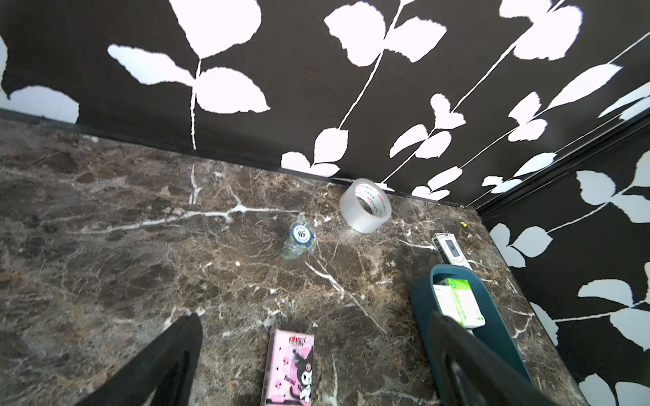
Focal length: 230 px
The gripper's remaining advance to be level with the translucent grey tape roll is 31 centimeters.
